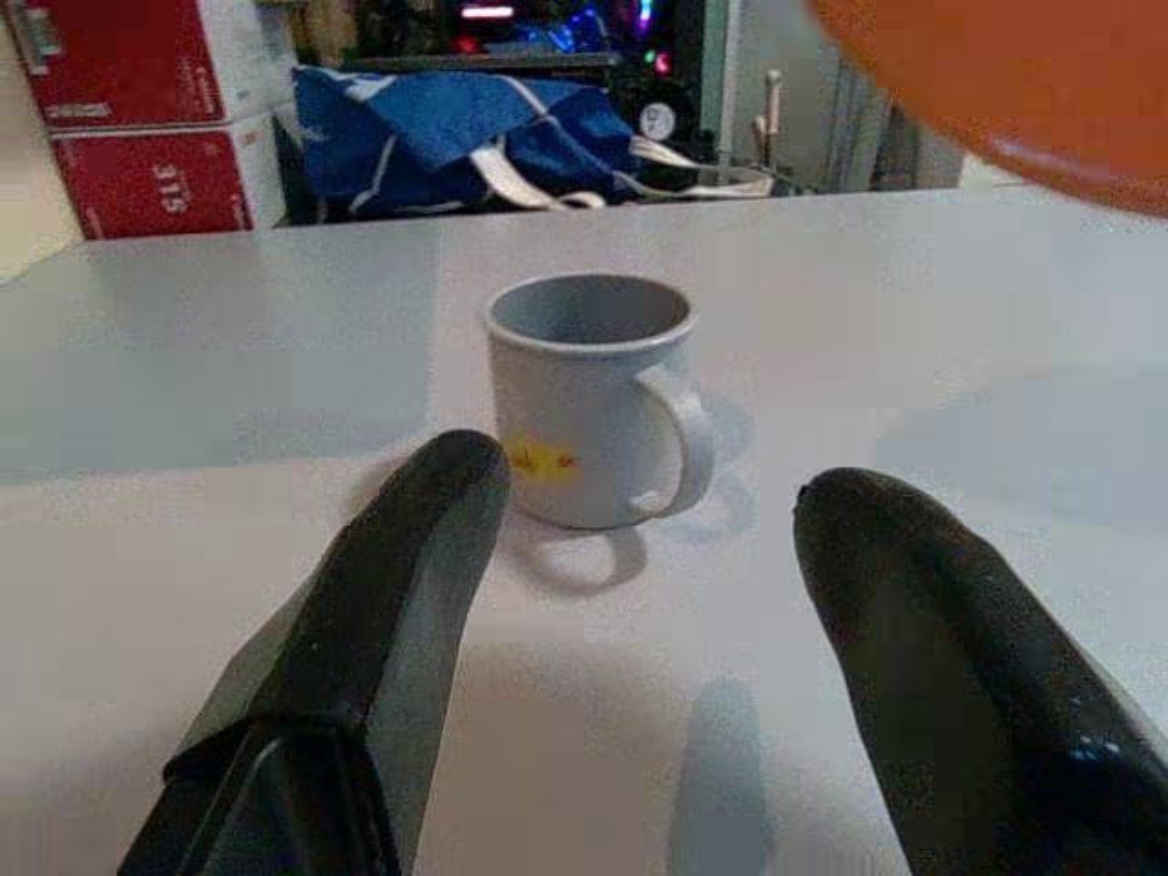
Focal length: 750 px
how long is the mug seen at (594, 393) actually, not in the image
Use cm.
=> 10.7 cm or so.
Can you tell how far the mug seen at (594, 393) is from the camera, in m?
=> Close to 0.254 m.
